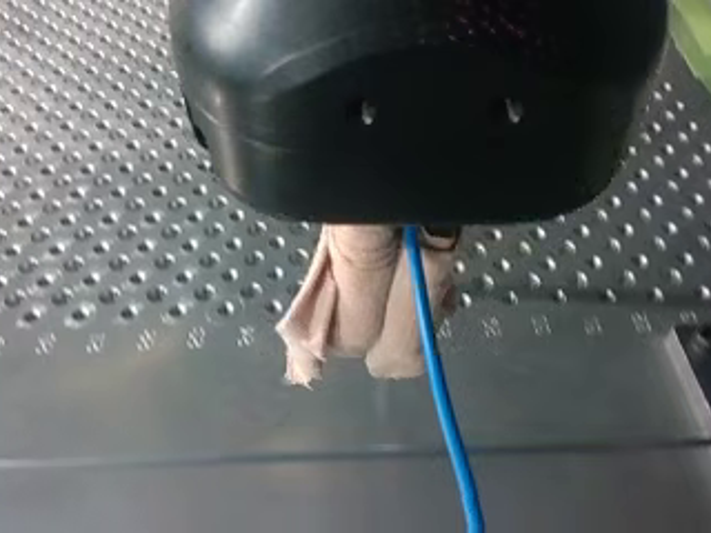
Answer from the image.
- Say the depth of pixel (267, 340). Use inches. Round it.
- Close to 11 in.
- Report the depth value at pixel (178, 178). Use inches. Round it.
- Roughly 14 in from the viewpoint.
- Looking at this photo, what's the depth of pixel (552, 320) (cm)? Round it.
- Pixel (552, 320) sits about 27 cm away.
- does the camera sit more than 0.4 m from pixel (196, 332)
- No.
